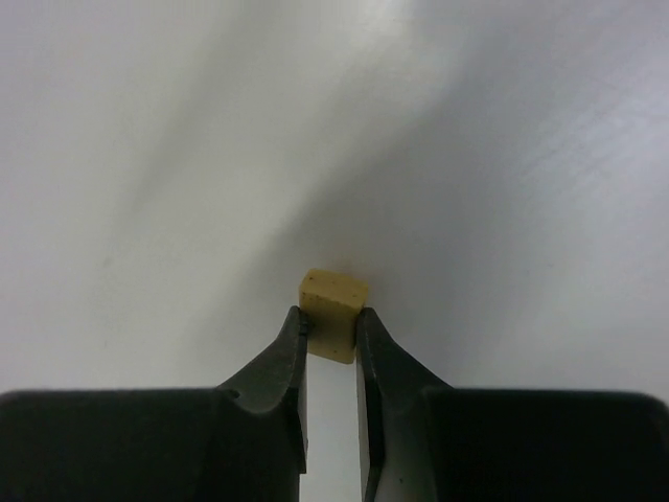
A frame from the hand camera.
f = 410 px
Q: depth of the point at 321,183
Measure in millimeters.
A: Approximately 143 millimeters.
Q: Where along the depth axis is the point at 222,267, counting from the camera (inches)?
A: Roughly 6.7 inches.
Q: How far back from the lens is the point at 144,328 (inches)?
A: Approximately 7.9 inches.
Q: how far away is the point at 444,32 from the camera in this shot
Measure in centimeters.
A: I'd estimate 11.3 centimeters.
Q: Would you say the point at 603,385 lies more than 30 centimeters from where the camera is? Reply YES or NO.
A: NO
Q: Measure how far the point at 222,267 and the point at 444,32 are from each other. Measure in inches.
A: That's roughly 4.6 inches.
